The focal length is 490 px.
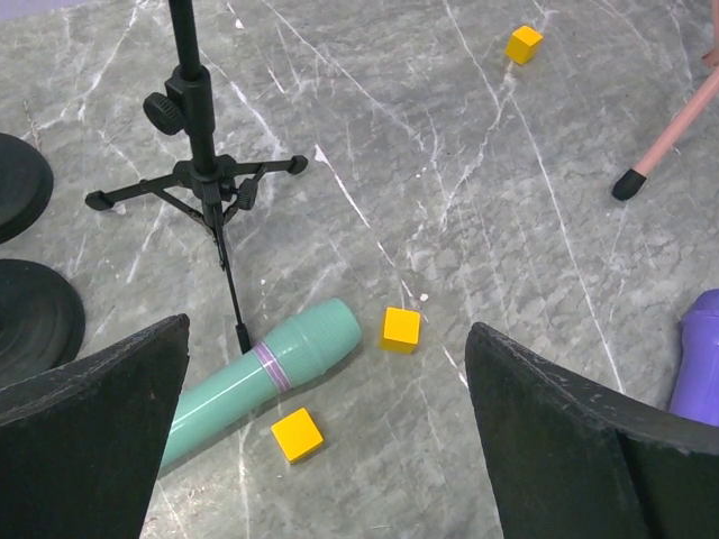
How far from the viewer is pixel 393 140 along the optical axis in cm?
46.4

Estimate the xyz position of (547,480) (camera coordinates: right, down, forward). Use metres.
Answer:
(0.035, 0.039, 0.090)

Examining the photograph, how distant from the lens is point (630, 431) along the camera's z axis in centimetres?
6.9

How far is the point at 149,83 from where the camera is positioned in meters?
0.46

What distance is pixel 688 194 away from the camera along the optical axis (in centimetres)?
47.7

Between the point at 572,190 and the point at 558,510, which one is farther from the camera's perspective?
the point at 572,190

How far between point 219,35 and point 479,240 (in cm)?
34.3

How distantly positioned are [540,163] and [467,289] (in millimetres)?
164

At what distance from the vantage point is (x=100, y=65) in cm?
46.5

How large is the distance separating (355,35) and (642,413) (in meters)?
0.53

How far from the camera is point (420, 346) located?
1.220 ft

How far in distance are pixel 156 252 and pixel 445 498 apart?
0.28 metres

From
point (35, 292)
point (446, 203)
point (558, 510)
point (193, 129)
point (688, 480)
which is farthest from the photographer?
point (446, 203)

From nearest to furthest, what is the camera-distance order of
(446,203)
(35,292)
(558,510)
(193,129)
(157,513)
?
(558,510) < (193,129) < (157,513) < (35,292) < (446,203)

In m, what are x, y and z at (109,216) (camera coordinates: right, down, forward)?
(-0.205, -0.044, 0.390)

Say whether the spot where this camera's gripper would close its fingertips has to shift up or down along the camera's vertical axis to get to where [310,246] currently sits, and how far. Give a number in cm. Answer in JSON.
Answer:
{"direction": "up", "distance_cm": 3.7}

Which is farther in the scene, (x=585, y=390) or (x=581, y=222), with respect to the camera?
(x=581, y=222)

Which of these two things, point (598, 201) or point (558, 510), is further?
point (598, 201)

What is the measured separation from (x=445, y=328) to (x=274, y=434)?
0.15m

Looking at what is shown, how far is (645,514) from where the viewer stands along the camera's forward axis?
62 mm

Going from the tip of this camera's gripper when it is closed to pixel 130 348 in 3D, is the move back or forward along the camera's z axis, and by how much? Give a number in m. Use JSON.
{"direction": "back", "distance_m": 0.038}

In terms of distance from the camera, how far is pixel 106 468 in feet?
0.32

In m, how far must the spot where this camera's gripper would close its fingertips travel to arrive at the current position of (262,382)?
0.18

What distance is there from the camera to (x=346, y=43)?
1.706 feet

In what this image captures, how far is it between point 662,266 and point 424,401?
255 mm

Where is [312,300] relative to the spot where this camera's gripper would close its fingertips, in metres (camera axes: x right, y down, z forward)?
(-0.026, 0.006, 0.229)

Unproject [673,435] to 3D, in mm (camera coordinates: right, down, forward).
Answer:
(43, 23, 67)
